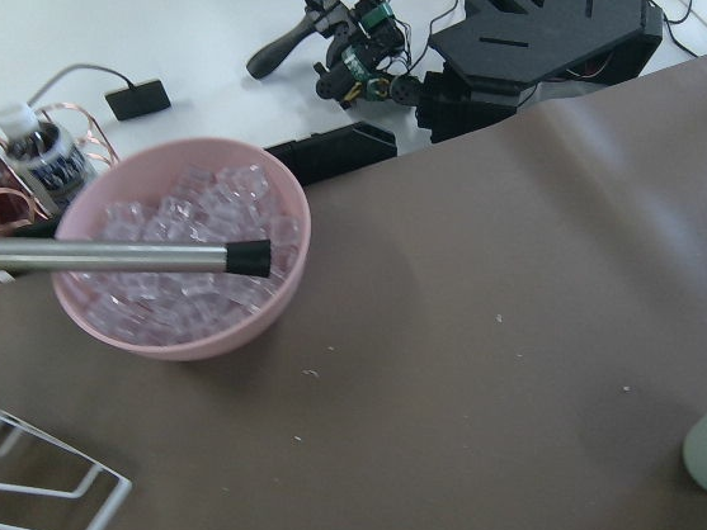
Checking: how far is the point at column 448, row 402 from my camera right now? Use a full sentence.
The distance from the camera to the point at column 448, row 402 is 0.470 m.
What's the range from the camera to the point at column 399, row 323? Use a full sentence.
From the lens, the point at column 399, row 323 is about 0.506 m away.
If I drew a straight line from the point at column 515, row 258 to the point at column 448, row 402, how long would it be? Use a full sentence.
The distance from the point at column 515, row 258 to the point at column 448, row 402 is 0.150 m.
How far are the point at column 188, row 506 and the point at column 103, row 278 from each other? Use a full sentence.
distance from the point at column 188, row 506 to the point at column 103, row 278 is roughly 0.190 m
